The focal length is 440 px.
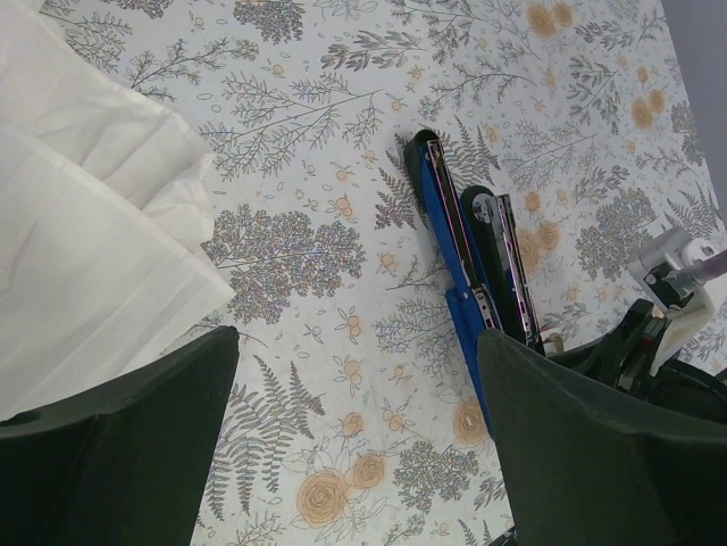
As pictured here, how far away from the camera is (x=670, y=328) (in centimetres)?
26.5

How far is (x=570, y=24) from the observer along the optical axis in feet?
1.66

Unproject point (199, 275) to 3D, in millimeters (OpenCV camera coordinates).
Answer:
(-108, -2, 286)

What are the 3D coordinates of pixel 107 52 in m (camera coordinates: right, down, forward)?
(-0.177, -0.154, 0.298)

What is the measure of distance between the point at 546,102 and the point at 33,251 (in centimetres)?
48.1

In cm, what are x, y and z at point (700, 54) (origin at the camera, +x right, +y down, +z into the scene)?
(46.1, -31.0, 60.3)

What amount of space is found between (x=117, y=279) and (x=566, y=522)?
0.866 feet

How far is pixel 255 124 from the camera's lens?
33.8 centimetres

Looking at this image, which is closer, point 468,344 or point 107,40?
point 107,40

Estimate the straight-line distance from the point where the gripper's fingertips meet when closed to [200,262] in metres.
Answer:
0.17

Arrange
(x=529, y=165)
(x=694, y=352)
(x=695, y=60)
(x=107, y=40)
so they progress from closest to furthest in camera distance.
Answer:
(x=107, y=40) < (x=529, y=165) < (x=694, y=352) < (x=695, y=60)

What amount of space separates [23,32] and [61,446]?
0.29 meters

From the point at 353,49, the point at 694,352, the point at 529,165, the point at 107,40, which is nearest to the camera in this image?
the point at 107,40

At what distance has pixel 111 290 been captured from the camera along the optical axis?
0.863ft

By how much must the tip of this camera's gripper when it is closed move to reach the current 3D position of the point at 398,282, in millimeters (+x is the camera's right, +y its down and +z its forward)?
(31, -16, 227)

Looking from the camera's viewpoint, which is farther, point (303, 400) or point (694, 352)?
point (694, 352)

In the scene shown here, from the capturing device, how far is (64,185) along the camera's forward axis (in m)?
0.24

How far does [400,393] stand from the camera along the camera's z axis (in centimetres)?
36.8

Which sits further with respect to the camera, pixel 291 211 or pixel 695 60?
pixel 695 60

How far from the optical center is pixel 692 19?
60.2 cm

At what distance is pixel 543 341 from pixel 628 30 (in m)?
0.42

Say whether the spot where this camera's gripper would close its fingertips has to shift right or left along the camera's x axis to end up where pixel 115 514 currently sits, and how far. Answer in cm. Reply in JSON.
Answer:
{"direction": "left", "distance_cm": 4.1}

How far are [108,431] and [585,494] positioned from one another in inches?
3.33

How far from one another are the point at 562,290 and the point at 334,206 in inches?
10.28

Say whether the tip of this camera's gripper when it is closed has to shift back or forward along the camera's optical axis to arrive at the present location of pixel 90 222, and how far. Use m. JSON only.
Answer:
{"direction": "forward", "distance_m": 0.099}

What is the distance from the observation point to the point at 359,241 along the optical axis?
36.5 cm

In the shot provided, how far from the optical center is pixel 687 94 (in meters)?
0.60
